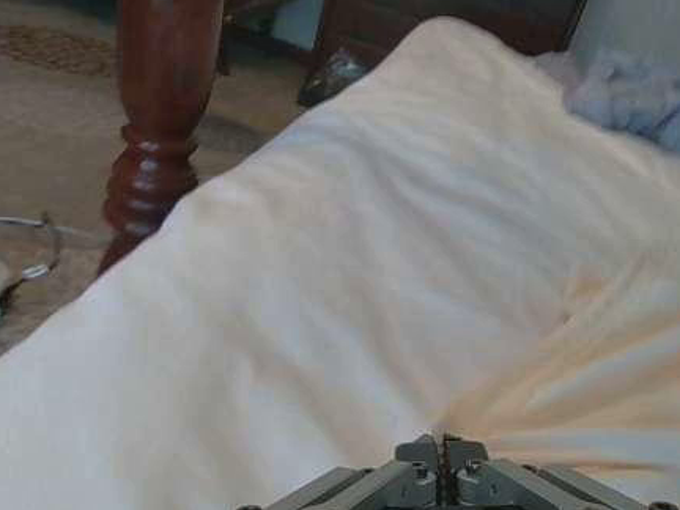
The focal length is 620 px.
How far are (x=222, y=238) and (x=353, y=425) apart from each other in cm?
13.5

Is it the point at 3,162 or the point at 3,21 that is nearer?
the point at 3,162

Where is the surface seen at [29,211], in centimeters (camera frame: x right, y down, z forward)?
(-72.4, -9.7, 154.3)

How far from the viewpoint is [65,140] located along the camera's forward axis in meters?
1.924

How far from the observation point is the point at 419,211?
0.456 meters

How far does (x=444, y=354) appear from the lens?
0.312m

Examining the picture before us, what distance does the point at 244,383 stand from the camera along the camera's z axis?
0.812 feet

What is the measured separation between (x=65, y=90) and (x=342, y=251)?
7.192 feet

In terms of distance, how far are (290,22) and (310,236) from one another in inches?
134.68

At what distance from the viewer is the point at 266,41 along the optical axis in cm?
359.8

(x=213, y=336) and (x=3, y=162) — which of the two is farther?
(x=3, y=162)

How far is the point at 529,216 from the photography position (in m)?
0.523

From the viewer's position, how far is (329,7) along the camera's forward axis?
118.64 inches

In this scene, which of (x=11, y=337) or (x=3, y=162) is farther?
(x=3, y=162)

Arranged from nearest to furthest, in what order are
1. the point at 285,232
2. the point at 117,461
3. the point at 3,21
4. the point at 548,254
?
the point at 117,461
the point at 285,232
the point at 548,254
the point at 3,21

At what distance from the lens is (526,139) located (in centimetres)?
74.3

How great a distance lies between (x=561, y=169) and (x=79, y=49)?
252.8 cm

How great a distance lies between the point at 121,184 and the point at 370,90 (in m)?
0.310

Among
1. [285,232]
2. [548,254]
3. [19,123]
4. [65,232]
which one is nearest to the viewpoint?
[285,232]

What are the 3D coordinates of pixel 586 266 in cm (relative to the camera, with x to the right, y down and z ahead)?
(19.0, 0.9, 46.4)

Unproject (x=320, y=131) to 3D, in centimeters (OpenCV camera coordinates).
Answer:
(-1.7, -11.2, 58.8)

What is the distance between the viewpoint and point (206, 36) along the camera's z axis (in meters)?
0.643

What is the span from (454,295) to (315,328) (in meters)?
0.108
